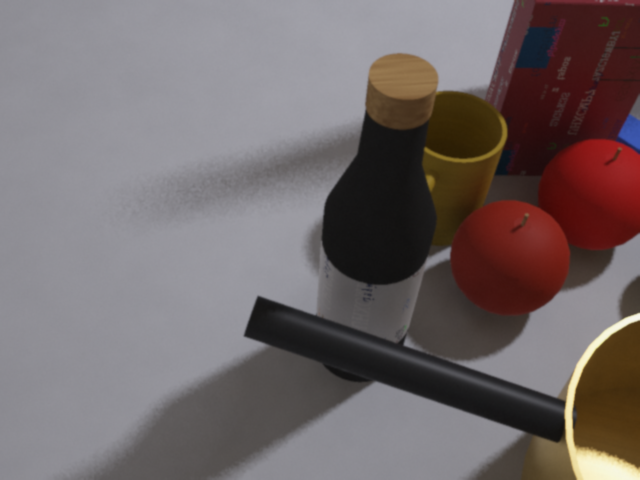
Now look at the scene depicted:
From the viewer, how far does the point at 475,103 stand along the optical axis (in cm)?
51.4

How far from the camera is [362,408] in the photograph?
1.527 ft

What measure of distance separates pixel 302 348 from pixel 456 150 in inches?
10.04

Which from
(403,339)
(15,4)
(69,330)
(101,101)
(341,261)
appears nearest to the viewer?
(341,261)

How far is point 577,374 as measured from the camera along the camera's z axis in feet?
1.247

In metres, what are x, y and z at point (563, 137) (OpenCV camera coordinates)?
(0.187, -0.079, 0.559)

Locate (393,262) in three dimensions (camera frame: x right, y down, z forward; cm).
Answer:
(3.7, 1.1, 36.9)

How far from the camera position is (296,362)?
0.483 metres

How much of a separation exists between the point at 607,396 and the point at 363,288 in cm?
19.9

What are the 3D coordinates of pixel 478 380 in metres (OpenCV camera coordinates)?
(0.080, 0.071, 0.366)

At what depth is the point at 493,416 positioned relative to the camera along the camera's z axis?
367 mm

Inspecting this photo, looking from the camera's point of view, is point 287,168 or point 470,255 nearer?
point 470,255

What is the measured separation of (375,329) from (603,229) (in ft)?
0.632

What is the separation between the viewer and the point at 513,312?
48.1cm

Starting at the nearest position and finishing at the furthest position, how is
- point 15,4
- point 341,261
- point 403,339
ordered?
point 341,261 < point 403,339 < point 15,4

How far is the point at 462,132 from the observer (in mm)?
540

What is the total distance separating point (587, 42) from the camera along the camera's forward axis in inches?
19.19

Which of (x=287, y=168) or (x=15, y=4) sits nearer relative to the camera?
(x=287, y=168)

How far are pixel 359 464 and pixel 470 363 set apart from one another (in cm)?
10.4

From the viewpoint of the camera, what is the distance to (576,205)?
1.652 feet

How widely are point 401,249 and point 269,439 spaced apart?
16.3 centimetres

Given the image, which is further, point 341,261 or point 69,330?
point 69,330

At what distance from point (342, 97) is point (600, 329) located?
29.0cm
